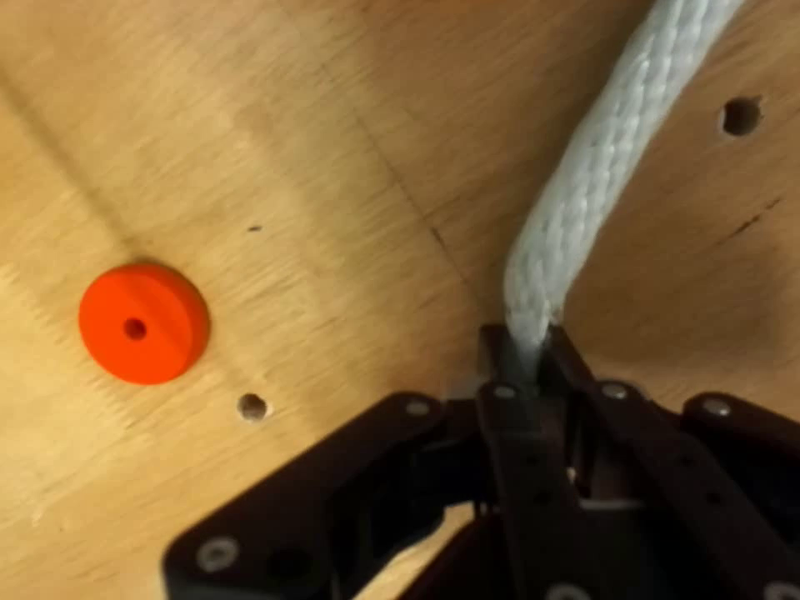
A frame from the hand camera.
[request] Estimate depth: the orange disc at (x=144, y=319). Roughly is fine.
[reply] about 18 centimetres
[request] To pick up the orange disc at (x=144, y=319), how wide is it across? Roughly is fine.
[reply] about 4 centimetres
